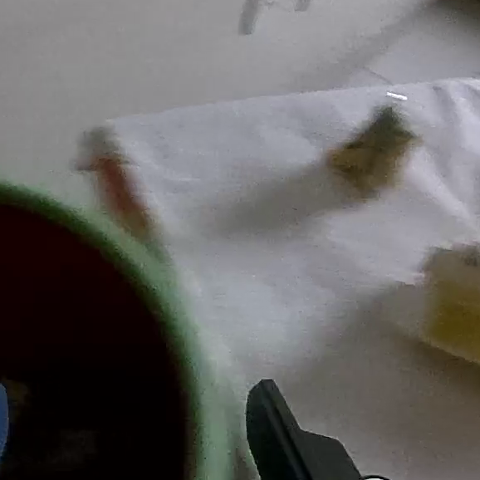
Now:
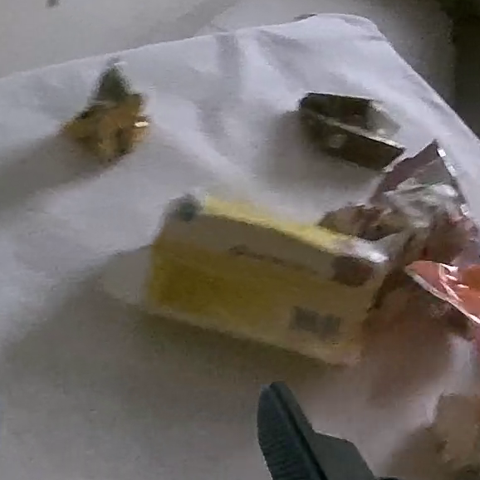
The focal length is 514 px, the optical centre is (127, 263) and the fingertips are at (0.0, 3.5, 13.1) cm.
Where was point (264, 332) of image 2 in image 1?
out of view
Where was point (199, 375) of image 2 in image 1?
[458, 401]
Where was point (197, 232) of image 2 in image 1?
[473, 276]
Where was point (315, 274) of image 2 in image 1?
out of view
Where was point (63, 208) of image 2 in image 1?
[338, 233]
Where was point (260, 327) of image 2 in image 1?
out of view
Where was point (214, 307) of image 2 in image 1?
[473, 342]
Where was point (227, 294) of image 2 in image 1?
out of view
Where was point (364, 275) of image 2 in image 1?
out of view
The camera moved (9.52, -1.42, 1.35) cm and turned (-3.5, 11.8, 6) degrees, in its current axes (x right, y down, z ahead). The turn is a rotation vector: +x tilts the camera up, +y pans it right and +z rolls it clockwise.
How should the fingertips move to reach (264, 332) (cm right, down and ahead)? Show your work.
In image 1: out of view, so can't triangulate
Depth ≈ 23.7 cm
Right of the camera ≈ 6.5 cm
Down from the camera ≈ 3.3 cm
From the fingertips = (right, down, depth) - fingertips = (6.5, 3.3, 23.7) - (0.0, 3.5, 13.1) = (6.5, -0.2, 10.6) cm
Between the fingers? no
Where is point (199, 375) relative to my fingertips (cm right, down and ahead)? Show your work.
In image 1: (458, 401)
Lens distortion: too large to triangulate
Depth ≈ 24.4 cm
Right of the camera ≈ 3.5 cm
Down from the camera ≈ 5.5 cm
From the fingertips = (right, down, depth) - fingertips = (3.5, 5.5, 24.4) - (0.0, 3.5, 13.1) = (3.5, 2.0, 11.3) cm
Between the fingers? no
